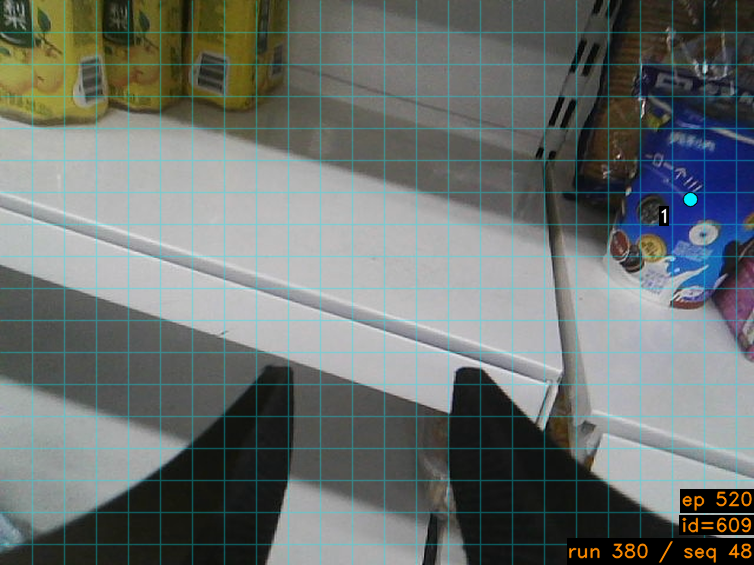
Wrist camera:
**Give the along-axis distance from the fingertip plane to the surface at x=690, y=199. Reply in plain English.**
Depth-wise, along the approach, the surface at x=690, y=199 lies in front of the fingers by 8.0 in.

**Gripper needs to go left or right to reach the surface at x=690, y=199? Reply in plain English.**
With the gripper as reference, the surface at x=690, y=199 sits to the right.

